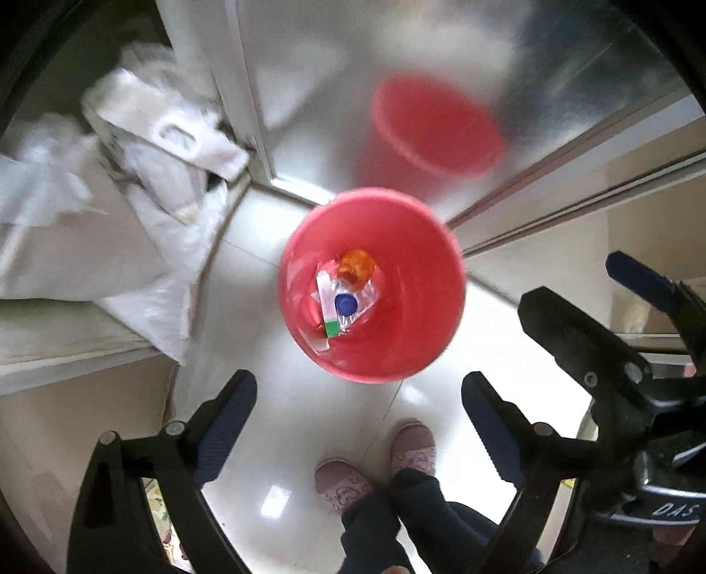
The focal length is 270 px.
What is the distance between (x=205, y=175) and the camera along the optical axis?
296 millimetres

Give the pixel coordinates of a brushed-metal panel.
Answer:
[309, 88]

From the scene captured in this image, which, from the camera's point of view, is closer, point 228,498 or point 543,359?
point 228,498

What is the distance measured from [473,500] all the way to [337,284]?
63.1 centimetres

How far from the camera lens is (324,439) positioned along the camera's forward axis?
1.474 feet

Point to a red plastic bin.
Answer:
[410, 353]

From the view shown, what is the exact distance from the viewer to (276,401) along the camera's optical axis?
0.435m

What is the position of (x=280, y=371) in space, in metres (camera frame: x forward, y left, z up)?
(0.438, 0.127, -0.125)

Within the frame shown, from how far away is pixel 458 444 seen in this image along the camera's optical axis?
0.490m

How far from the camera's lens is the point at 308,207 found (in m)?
0.455

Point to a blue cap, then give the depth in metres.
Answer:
[346,303], 0.405 metres

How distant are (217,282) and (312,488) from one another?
434 millimetres

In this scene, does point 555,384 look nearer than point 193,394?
No

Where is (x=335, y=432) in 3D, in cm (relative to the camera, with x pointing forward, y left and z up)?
(45.2, 3.7, -24.4)

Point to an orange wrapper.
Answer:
[355, 264]

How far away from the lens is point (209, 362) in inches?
16.32

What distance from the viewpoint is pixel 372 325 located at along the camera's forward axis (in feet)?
1.339

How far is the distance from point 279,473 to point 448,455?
34.9 cm

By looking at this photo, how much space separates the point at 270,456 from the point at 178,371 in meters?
0.233

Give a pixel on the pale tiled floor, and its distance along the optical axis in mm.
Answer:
[247, 318], 430 mm

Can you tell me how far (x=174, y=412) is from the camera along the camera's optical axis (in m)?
0.398

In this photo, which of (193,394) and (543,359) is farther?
(543,359)
